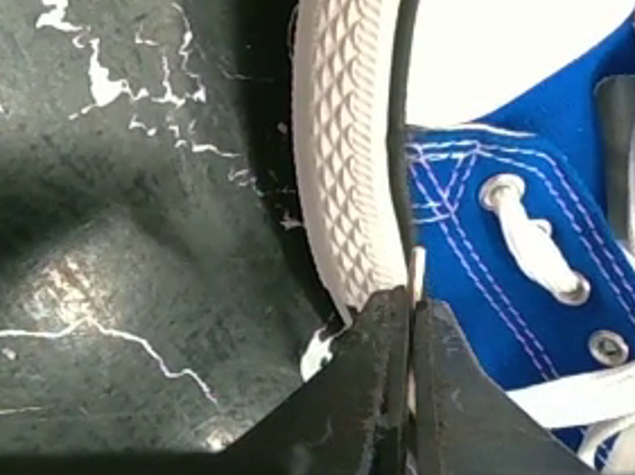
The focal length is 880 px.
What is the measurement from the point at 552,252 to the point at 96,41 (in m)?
0.099

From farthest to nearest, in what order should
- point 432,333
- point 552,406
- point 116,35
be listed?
point 552,406 → point 116,35 → point 432,333

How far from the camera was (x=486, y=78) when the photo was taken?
16.5 cm

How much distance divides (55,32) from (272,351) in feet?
0.275

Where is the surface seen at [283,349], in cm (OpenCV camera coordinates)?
(-0.7, 2.5, 20.3)

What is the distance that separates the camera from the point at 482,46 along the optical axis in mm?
162

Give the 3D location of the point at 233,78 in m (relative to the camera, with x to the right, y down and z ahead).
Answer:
(-0.016, -0.032, 0.177)

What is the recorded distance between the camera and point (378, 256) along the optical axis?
0.179m

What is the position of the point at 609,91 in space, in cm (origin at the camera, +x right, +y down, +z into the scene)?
(6.3, -3.2, 18.5)

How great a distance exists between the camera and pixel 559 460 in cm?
7.9

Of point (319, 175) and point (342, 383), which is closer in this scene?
point (342, 383)

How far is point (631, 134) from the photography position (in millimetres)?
192

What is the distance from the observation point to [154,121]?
0.554 feet

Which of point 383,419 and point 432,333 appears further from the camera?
point 432,333

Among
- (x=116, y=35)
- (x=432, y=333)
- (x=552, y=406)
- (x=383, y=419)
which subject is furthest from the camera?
(x=552, y=406)

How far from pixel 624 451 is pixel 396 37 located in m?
0.105

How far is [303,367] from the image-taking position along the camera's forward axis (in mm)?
208

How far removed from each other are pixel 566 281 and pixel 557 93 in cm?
4.2

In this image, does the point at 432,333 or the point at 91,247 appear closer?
the point at 432,333

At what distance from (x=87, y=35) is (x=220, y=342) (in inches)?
2.74

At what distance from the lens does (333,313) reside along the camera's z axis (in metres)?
0.210

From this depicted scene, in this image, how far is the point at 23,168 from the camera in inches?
6.16

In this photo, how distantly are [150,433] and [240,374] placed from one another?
23 mm
